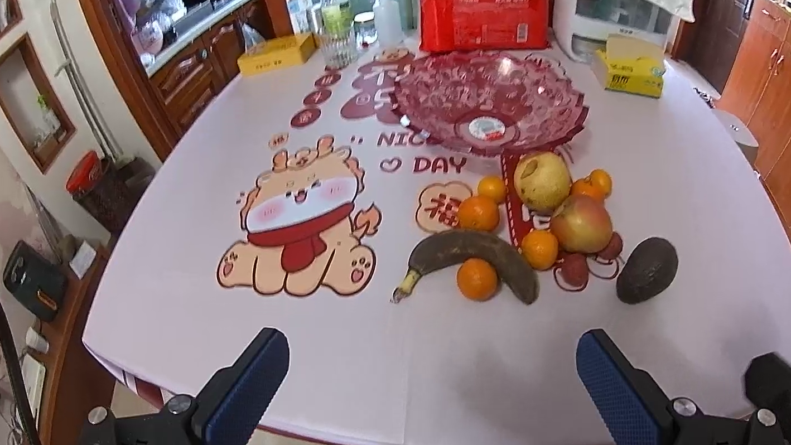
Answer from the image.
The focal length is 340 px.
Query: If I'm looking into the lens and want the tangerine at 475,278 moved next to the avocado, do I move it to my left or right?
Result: left
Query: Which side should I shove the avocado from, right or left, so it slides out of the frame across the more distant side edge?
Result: right
